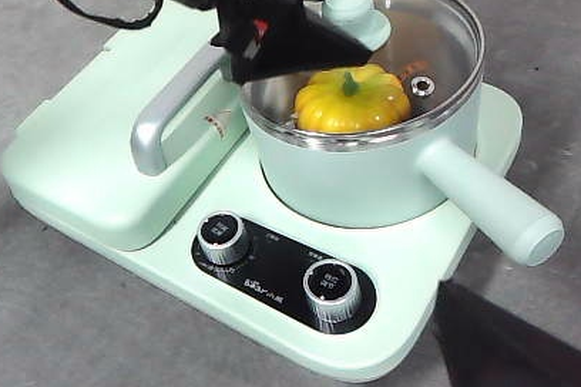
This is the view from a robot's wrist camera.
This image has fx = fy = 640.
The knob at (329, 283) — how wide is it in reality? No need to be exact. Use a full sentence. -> The span of the knob at (329, 283) from edge to edge is 0.03 metres.
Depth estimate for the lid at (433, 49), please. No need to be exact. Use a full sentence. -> Relative to the camera, the lid at (433, 49) sits at a depth of 0.42 metres.
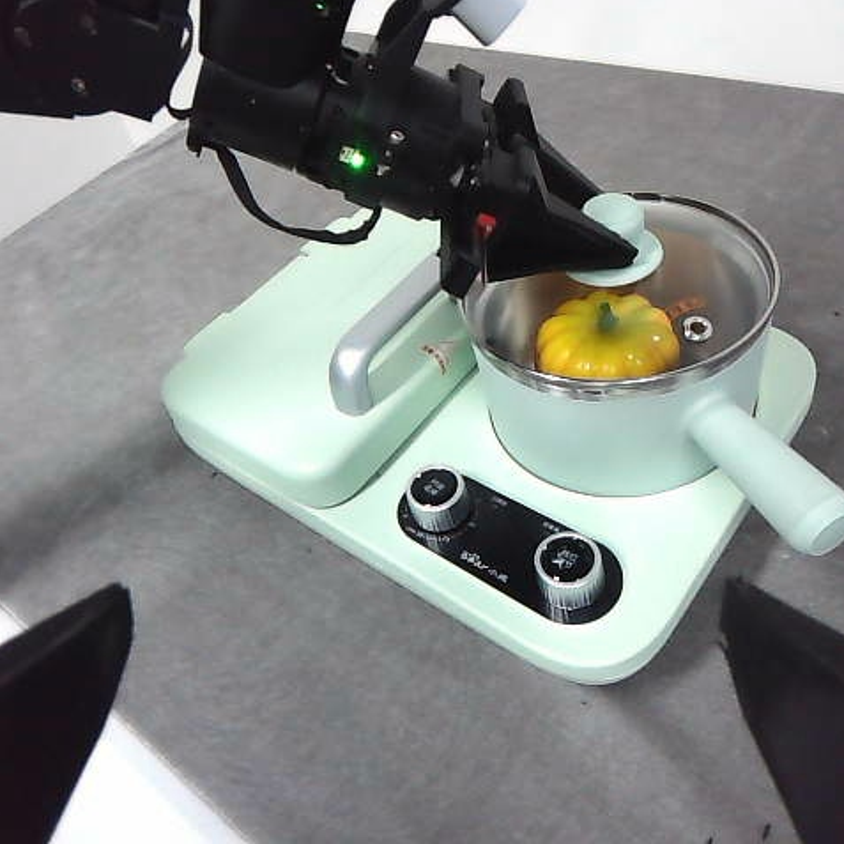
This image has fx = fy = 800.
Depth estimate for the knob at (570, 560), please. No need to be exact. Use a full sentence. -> Relative to the camera, the knob at (570, 560) sits at a depth of 0.39 metres.
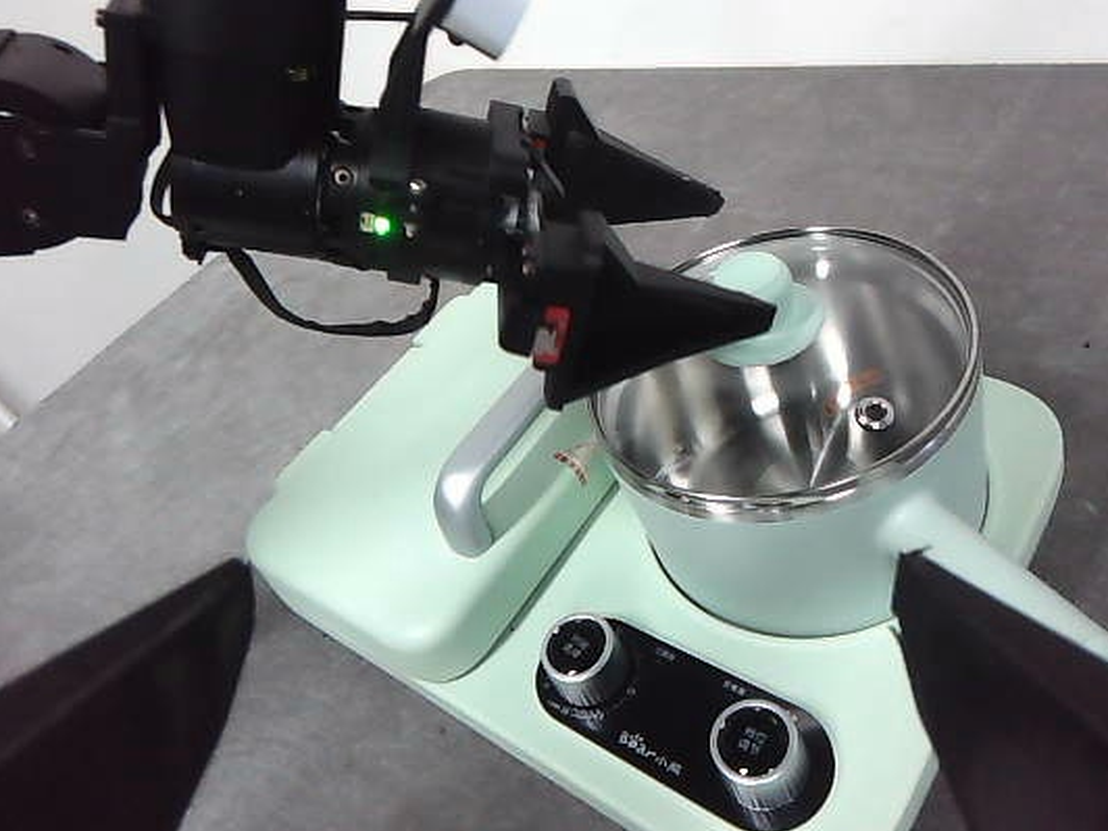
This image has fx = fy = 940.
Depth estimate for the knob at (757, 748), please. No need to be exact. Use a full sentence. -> Relative to the camera, the knob at (757, 748) sits at a depth of 0.34 metres.
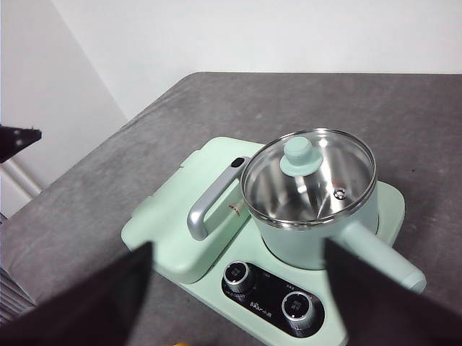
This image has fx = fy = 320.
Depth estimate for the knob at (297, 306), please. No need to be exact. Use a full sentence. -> Relative to the camera, the knob at (297, 306) sits at a depth of 0.34 metres.
